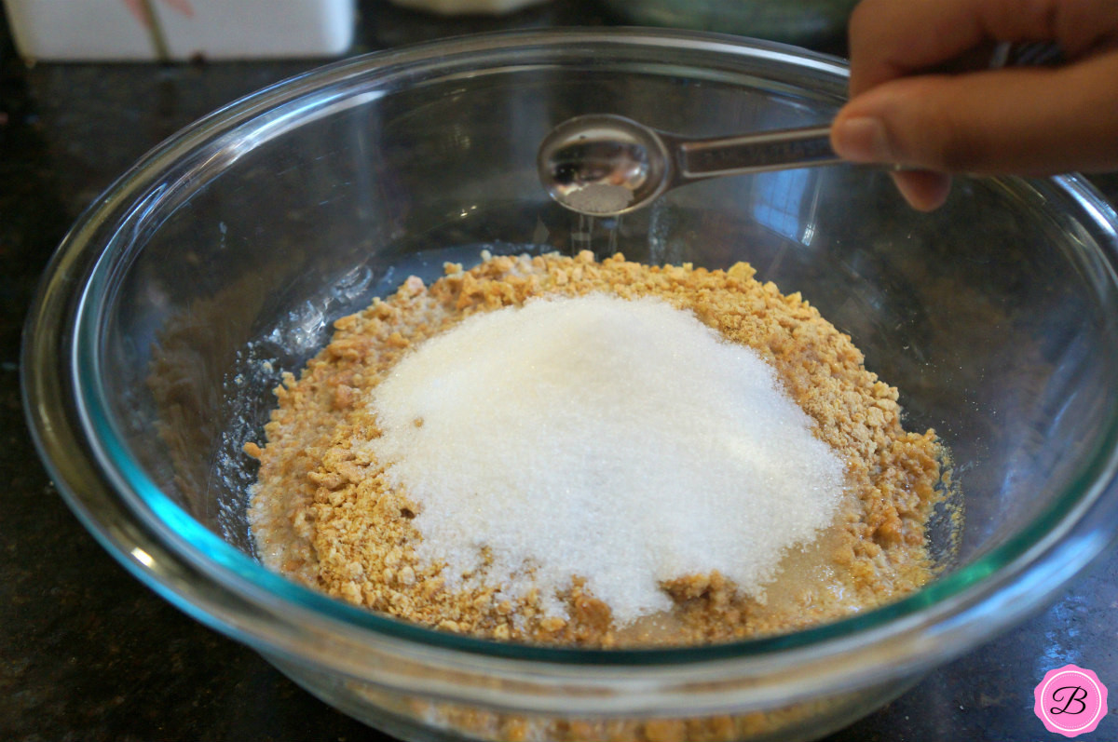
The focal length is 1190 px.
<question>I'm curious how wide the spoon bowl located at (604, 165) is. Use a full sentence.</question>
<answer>In reality, the spoon bowl located at (604, 165) is 3.1cm wide.</answer>
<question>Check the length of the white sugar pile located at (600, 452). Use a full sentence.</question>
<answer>The overall length of the white sugar pile located at (600, 452) works out to 10.2cm.</answer>
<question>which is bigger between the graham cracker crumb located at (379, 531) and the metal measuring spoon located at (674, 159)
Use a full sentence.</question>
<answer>Setting the graham cracker crumb located at (379, 531) against the metal measuring spoon located at (674, 159), the bigger one is the graham cracker crumb.</answer>
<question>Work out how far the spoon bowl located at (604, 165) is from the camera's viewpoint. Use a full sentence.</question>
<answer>The distance between the lens and the spoon bowl located at (604, 165) is 27.1cm.</answer>
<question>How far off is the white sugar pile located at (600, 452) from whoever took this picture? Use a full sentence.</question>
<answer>The distance from the camera to the white sugar pile located at (600, 452) is 25.7cm.</answer>
